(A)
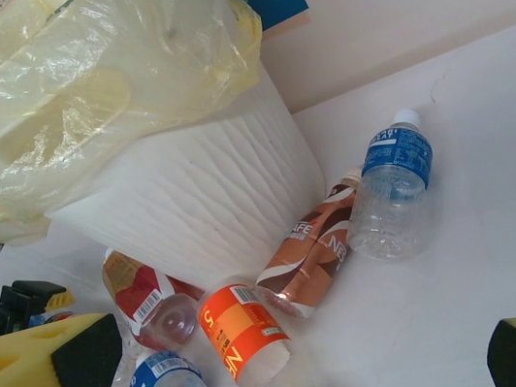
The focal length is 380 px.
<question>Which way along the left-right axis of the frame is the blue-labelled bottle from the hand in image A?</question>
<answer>Right</answer>
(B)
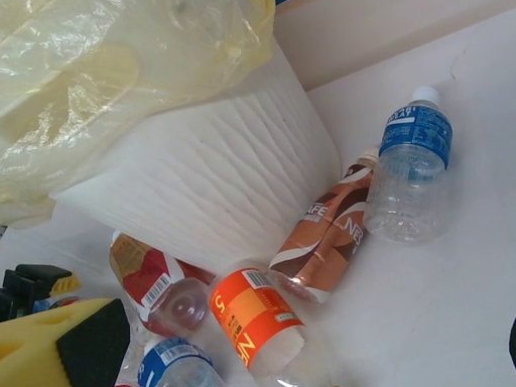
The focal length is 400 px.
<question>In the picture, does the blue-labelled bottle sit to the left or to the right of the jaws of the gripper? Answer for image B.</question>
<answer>Right</answer>
